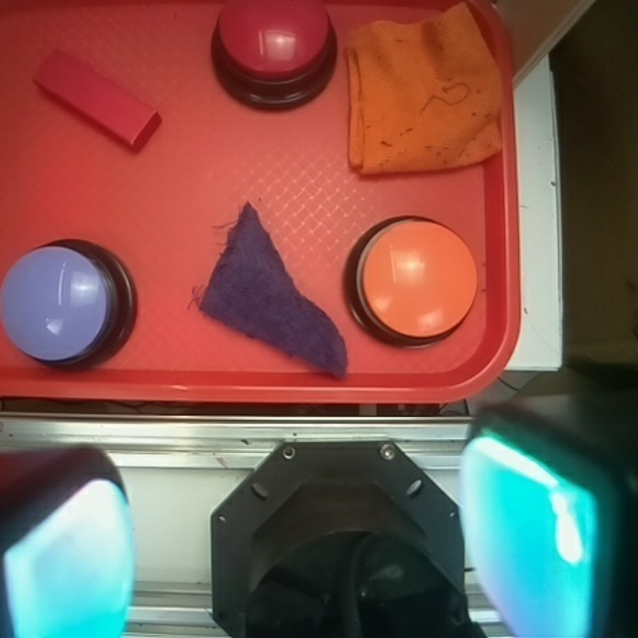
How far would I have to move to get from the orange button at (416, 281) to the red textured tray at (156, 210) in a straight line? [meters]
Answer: That's roughly 0.173 meters.
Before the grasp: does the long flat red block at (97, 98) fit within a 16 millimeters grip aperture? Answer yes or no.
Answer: No.
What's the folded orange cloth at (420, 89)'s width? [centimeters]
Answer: I'd put it at 9.7 centimeters.
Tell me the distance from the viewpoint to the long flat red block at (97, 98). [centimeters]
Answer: That's 29.0 centimeters.
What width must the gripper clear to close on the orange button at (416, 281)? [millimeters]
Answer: Just about 74 millimeters.
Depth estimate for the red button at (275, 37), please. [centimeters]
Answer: It's roughly 27.2 centimeters from the lens.
